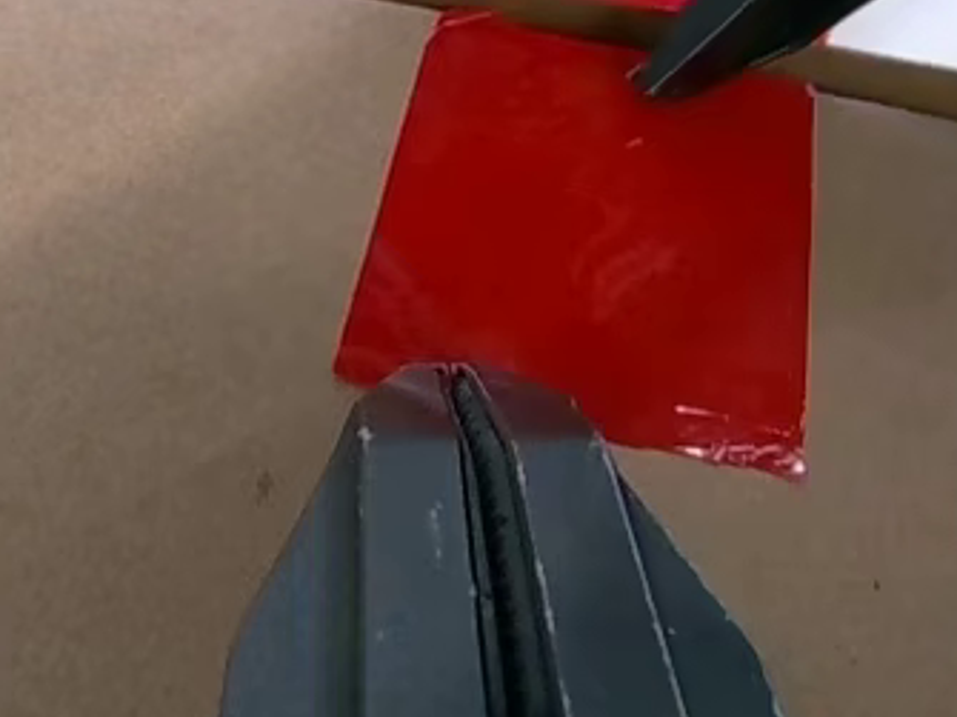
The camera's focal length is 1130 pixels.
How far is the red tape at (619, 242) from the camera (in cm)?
11.4
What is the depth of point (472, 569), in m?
0.066
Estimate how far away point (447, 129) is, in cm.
11.9
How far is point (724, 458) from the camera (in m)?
0.103
